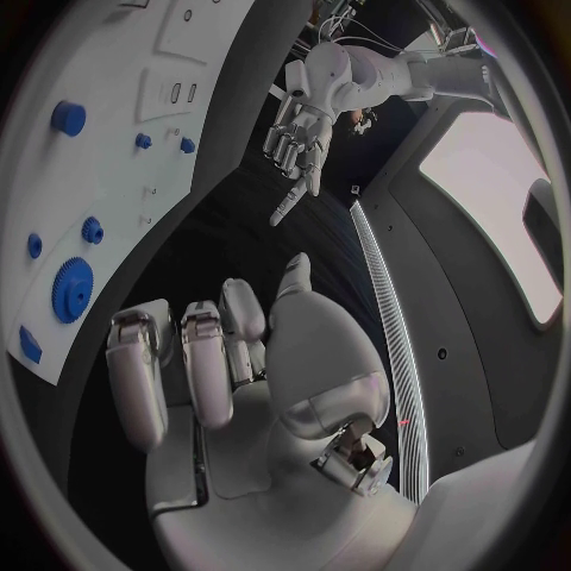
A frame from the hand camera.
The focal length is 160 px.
camera-to-spot at (321, 209) distance: 6.1ft
the spot at (402, 393) compared to the spot at (214, 167), nearer: the spot at (214, 167)
the spot at (201, 132) range from camera: 0.8ft
the spot at (387, 287) camera depth: 5.0ft
